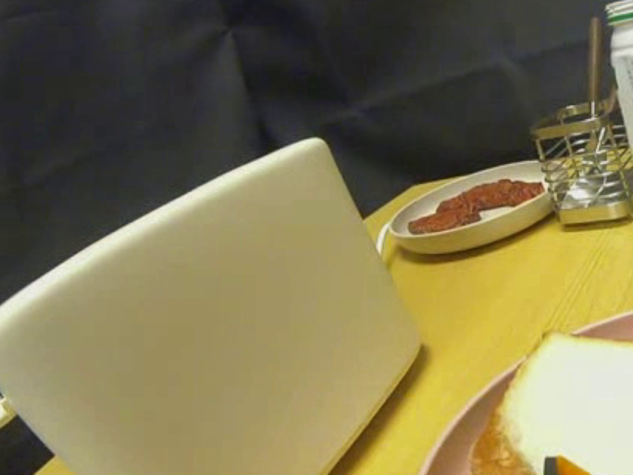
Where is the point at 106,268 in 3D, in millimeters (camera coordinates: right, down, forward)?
(-90, 12, 198)

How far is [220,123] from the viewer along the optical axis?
1.100m

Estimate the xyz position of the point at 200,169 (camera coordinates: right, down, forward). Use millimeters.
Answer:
(-257, -163, 1062)

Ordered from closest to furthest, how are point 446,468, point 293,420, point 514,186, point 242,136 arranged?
point 446,468 < point 293,420 < point 514,186 < point 242,136

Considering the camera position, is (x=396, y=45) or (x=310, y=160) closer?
(x=310, y=160)

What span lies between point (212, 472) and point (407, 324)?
0.163m

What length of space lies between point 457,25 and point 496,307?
0.609 m

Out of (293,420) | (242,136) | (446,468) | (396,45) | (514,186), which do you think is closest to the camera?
(446,468)

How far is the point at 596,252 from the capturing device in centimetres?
34.9

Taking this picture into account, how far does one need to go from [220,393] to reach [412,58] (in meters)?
0.771

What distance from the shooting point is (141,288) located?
20.7 cm

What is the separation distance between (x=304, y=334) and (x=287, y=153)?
106 millimetres

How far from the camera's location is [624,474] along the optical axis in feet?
0.337

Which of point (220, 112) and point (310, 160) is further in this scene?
point (220, 112)

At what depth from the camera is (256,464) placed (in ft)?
0.748

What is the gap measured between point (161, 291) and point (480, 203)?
1.382 ft

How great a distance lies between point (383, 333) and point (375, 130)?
0.725 m

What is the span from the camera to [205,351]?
0.729ft

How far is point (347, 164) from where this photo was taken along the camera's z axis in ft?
3.425

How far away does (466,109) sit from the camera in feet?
2.620

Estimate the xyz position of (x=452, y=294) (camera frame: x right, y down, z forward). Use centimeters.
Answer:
(11.1, 5.4, 40.2)

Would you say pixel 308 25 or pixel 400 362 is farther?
pixel 308 25

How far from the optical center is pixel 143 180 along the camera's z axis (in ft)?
3.211
